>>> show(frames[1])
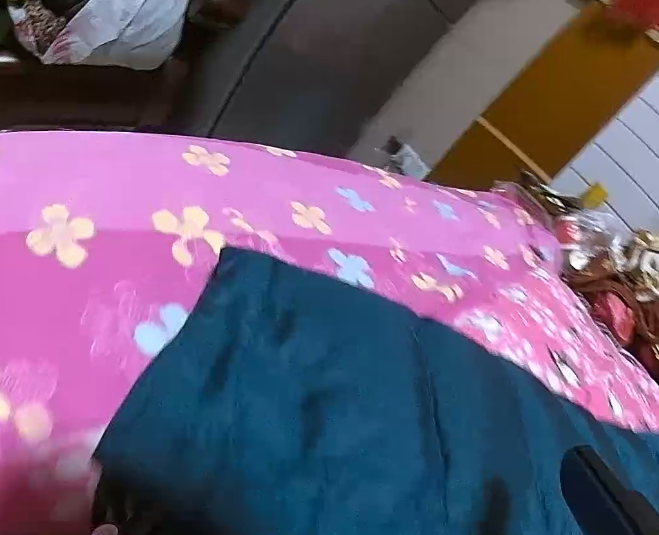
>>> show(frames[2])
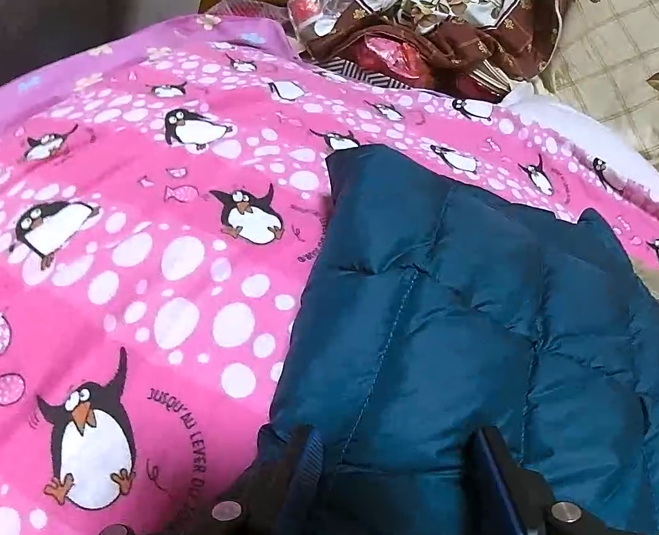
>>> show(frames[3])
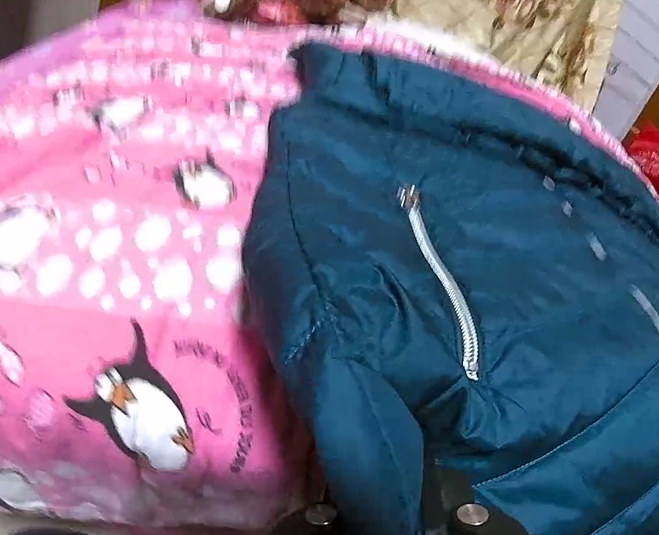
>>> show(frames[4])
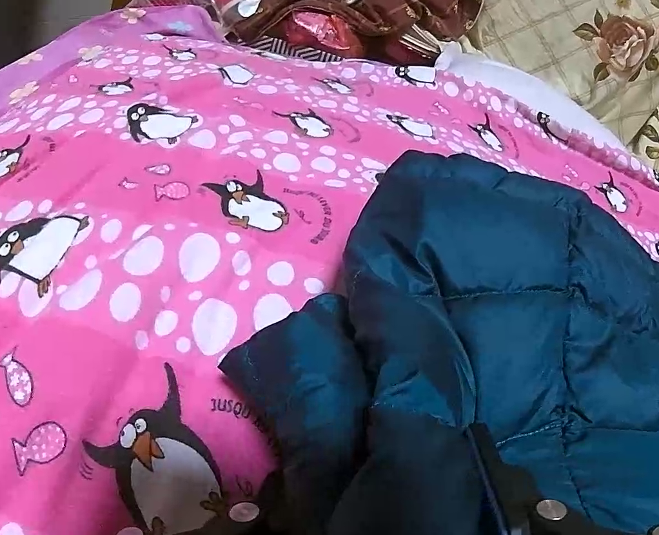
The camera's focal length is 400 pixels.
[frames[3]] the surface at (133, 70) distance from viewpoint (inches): 13.8
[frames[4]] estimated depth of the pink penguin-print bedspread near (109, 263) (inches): 5.8
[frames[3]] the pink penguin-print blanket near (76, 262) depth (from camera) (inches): 6.1
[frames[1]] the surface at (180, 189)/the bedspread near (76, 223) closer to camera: bedspread near (76, 223)
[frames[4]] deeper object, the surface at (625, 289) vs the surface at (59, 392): surface at (625, 289)
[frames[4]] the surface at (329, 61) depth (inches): 26.0
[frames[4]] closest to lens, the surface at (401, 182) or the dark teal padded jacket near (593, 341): dark teal padded jacket near (593, 341)
